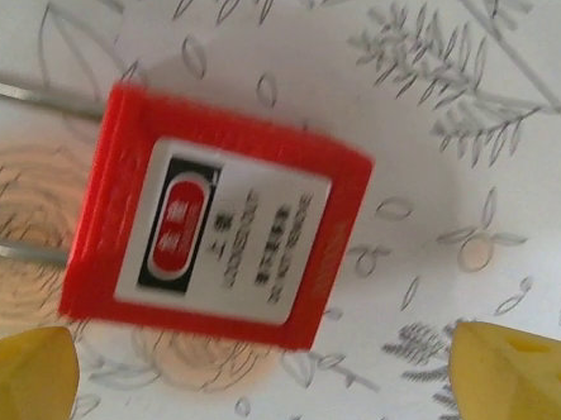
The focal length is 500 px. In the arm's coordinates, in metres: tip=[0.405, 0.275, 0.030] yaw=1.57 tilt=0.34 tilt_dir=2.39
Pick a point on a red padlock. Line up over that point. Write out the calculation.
Red padlock: at (217, 224)
Where the gripper would land: (264, 348)
Offset right in the picture ~ -0.009 m
Offset up in the picture ~ 0.027 m
Picture right, in the arm's axes = (cos(yaw), sin(yaw)) = (cos(1.57), sin(1.57)) = (0.001, 1.000)
Picture up, in the arm's axes = (-sin(yaw), cos(yaw)) = (-1.000, 0.001)
Move = offset right * picture right + offset up * picture up = -0.009 * (0.001, 1.000) + 0.027 * (-1.000, 0.001) = (-0.027, -0.009) m
New position = tip + move = (0.405, 0.275) + (-0.027, -0.009) = (0.378, 0.266) m
Distance to move = sqrt((-0.027)**2 + (-0.009)**2) = 0.028 m
Lined up before the move (within 0.02 m)? 0.028 >= 0.02, so no
